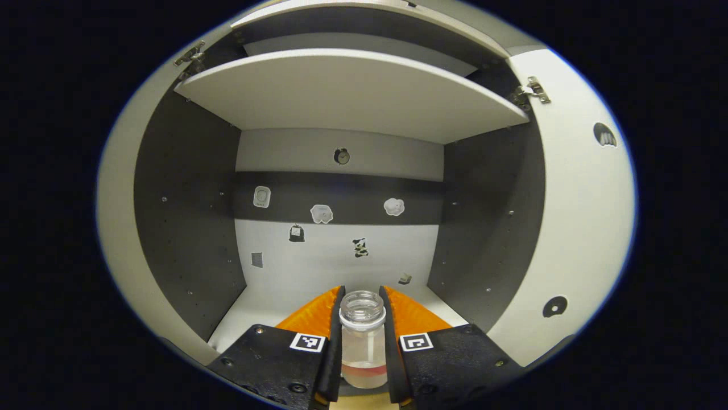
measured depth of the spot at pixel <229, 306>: 9.5 in
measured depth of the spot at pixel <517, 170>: 7.5 in
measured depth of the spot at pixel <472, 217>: 11.6 in
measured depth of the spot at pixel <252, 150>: 12.2 in
